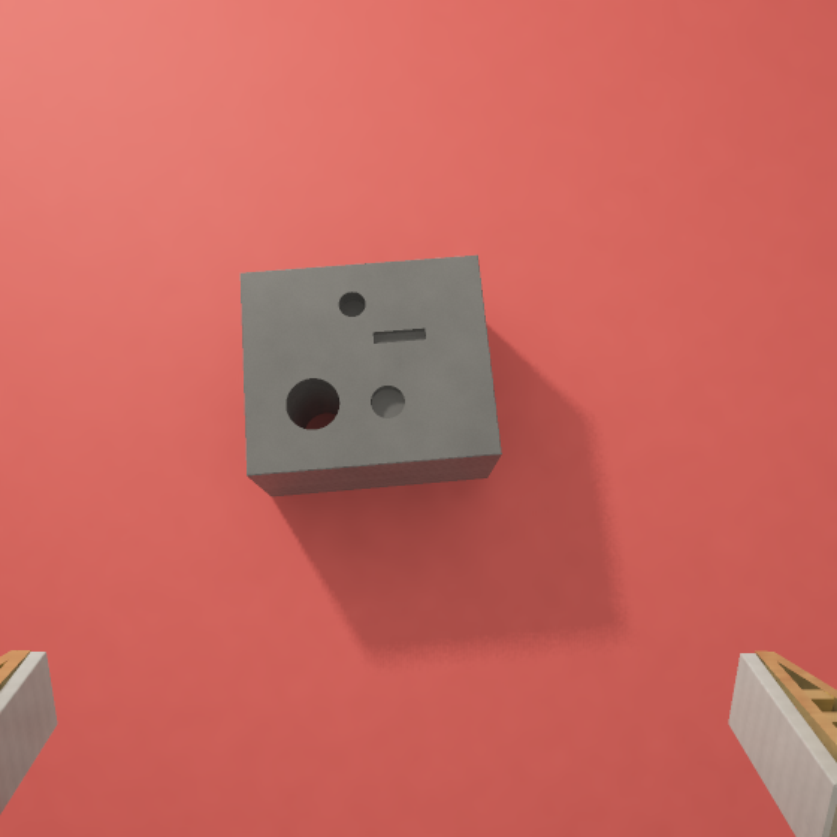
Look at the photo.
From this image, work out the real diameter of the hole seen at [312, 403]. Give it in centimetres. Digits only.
2.6
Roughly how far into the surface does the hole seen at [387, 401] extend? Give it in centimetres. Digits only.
0.6
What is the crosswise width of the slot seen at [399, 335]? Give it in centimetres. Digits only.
0.6
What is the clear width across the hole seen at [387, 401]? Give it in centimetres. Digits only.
1.6
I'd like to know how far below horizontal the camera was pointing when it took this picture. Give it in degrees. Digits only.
76
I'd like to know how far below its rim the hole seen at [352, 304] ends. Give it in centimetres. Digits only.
1.1
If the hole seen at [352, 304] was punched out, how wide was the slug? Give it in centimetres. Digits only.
1.3
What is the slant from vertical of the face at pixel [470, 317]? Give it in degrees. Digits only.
90
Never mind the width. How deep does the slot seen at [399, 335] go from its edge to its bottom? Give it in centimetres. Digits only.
0.3
